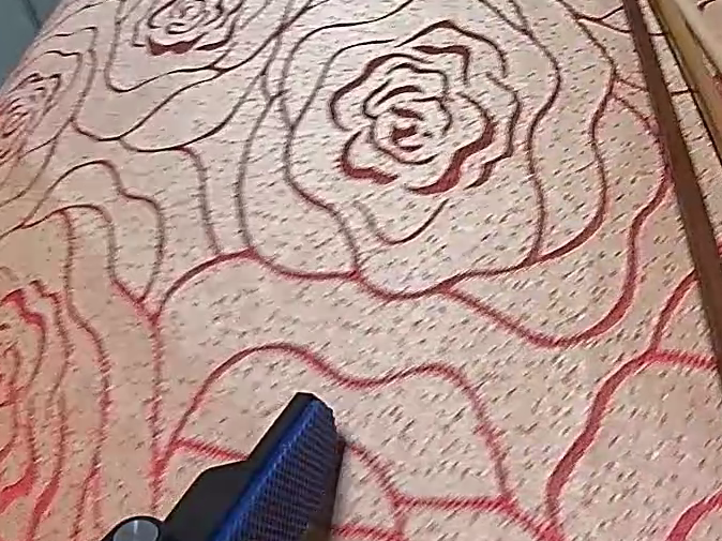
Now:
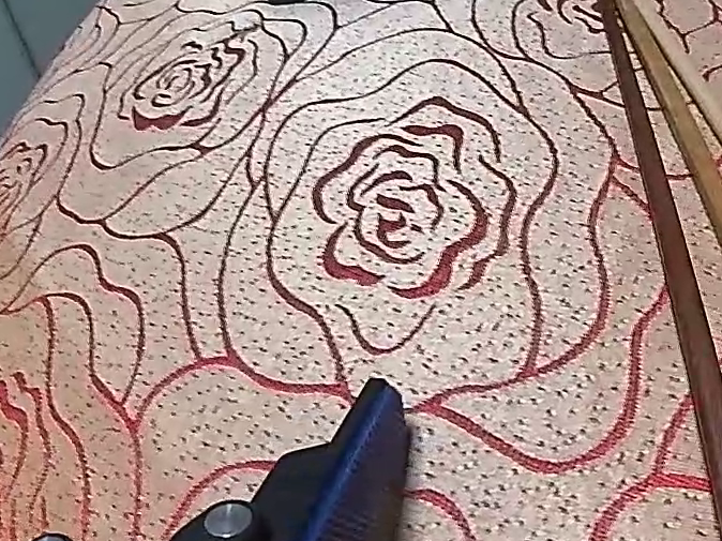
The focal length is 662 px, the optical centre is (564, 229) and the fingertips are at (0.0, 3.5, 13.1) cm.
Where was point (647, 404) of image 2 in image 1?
[644, 288]
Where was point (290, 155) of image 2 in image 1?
[305, 73]
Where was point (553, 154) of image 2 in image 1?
[556, 71]
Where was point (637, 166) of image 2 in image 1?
[638, 82]
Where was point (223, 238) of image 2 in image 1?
[241, 147]
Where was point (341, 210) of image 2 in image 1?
[355, 119]
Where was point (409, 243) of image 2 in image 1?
[421, 147]
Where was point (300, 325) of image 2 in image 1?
[318, 220]
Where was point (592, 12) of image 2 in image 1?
out of view
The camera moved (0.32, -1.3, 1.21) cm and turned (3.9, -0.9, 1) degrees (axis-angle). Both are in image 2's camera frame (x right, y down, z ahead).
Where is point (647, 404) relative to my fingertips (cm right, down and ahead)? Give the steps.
Same point in image 1: (644, 288)
Lens distortion: small
Without the rotation = (644, 288) rotated by (-3.9, 0.9, -1) degrees = (657, 332)
Parallax in y = 332 - 404 = -72 px
Pixels from centre = 332 - 229 = 103 px
Depth = (focal length · move down - pixels from centre · move ahead) / parallax = (662 · (-1.3) - 103 · 1.21) / (-72) = (-860.6 - 124.63) / (-72) = -985.23 / (-72) = 13.7 cm
Right of the camera = (x - centre x) · depth / focal length = (647 - 564) · 13.7 / 662 = 1.7 cm
Down from the camera = (y - centre y) · depth / focal length = (404 - 229) · 13.7 / 662 = 3.6 cm
From the fingertips = (right, down, depth) - fingertips = (1.7, 3.6, 13.7) - (0.0, 3.5, 13.1) = (1.7, 0.1, 0.6) cm
Between the fingers? maybe
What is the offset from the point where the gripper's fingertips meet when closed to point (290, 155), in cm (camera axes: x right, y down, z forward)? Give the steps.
Same point in image 1: (305, 73)
Lens distortion: too large to triangulate
Depth by eye ≈ 19.4 cm
Right of the camera ≈ -8.6 cm
Down from the camera ≈ -2.3 cm
From the fingertips = (right, down, depth) - fingertips = (-8.6, -2.3, 19.4) - (0.0, 3.5, 13.1) = (-8.6, -5.8, 6.3) cm
Between the fingers? no
